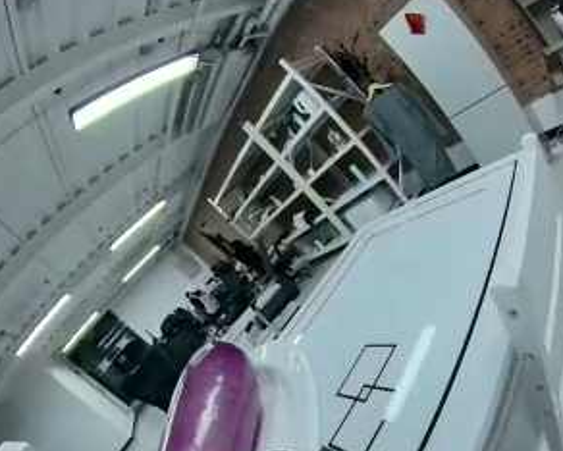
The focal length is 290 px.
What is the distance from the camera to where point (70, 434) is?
369.5 cm

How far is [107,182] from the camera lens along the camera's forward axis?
313.7cm

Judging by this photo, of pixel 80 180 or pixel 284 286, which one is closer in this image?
pixel 284 286

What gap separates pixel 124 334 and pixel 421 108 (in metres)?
5.212

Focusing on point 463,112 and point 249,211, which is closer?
point 463,112

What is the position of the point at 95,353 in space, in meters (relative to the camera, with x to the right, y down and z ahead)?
(-3.309, 2.026, 4.285)

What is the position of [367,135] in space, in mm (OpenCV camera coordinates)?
(789, -869, 2762)

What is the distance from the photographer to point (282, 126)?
3459mm

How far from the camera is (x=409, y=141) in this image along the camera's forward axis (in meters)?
2.222

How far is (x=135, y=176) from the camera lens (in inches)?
152.26

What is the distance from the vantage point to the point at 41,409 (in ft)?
11.991

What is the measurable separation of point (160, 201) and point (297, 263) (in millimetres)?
2385

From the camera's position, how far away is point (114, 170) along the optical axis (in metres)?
3.214

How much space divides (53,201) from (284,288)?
254.5 centimetres

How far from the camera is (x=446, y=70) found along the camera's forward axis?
5.570 ft

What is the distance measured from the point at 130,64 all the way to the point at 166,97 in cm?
86.4

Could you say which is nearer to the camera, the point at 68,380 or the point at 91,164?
the point at 91,164
